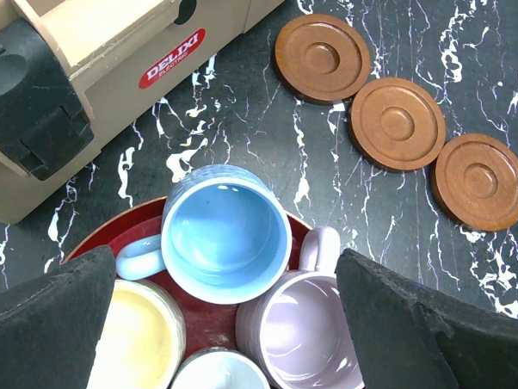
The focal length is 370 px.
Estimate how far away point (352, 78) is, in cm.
40.8
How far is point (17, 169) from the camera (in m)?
0.215
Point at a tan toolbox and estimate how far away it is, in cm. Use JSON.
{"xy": [15, 79], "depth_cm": 16.6}
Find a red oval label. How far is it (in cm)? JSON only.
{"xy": [172, 59], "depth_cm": 31.8}
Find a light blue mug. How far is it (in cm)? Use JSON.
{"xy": [220, 247], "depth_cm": 32.4}
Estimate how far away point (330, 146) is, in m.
0.396
